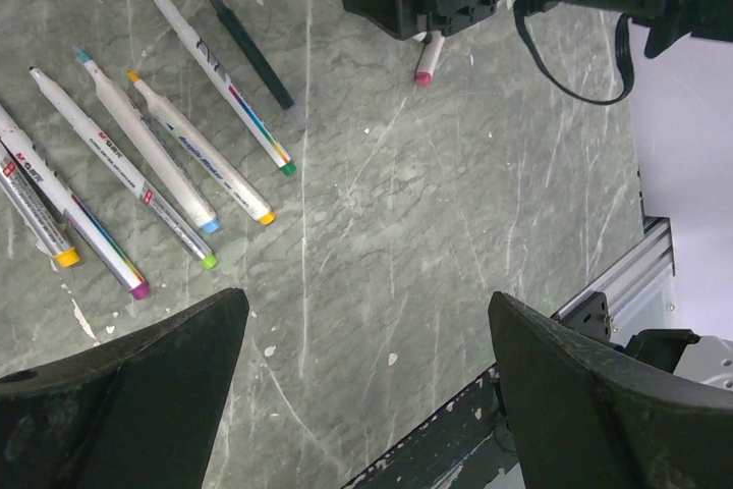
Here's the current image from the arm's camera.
Along where the gripper points, the separation between its tips and the pen at (88,129) is 10.5 centimeters.
The side-to-side move that centers the gripper on the blue cap at (213,224) is 9.7 centimeters left.
The pen at (88,129) is positioned to the gripper's left.
The axial distance from the jaws to the blue cap at (213,224) is 9.4 centimeters.
